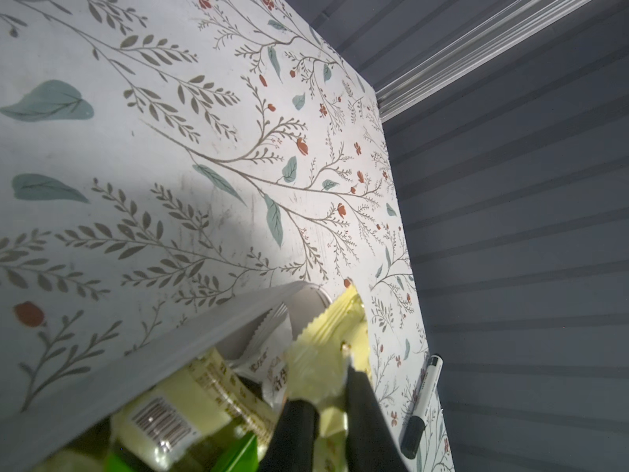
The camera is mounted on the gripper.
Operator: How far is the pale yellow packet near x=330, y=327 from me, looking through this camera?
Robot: About 101 mm
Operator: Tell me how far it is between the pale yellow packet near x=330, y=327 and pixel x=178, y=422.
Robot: About 72 mm
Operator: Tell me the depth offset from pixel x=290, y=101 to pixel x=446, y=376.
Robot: About 160 mm
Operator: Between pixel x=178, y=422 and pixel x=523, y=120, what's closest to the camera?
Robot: Pixel x=178, y=422
